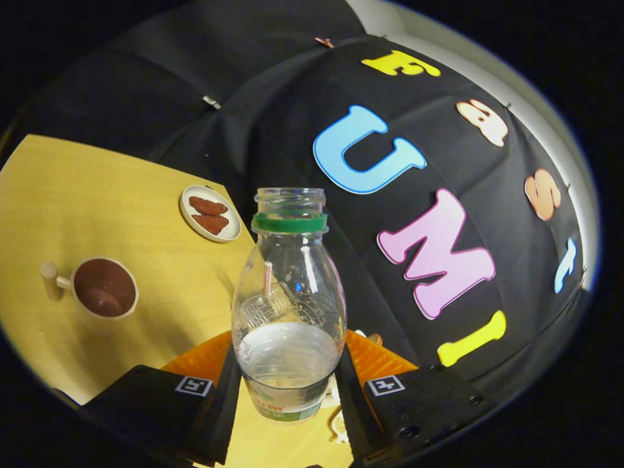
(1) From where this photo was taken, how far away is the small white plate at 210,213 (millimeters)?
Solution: Its depth is about 560mm.
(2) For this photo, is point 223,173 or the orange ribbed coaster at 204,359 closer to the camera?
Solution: The nearer one is the orange ribbed coaster at 204,359.
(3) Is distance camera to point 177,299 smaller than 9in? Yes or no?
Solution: no
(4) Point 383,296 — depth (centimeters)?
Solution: Roughly 55.9cm.
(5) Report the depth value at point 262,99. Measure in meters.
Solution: Roughly 0.775m.
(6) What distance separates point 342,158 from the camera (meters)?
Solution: 0.631m or so.
